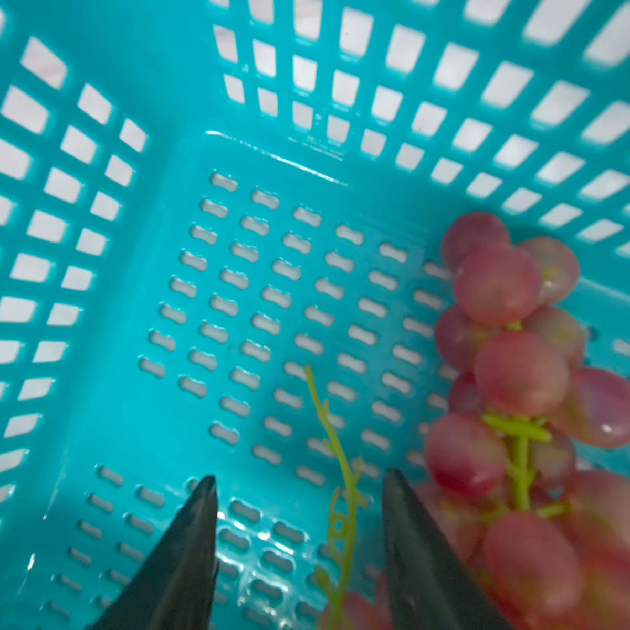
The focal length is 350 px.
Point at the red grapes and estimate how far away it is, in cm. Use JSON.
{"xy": [512, 370], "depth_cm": 7.9}
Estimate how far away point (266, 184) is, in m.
0.12
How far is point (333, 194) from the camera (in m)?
0.12
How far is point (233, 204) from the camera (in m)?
0.12
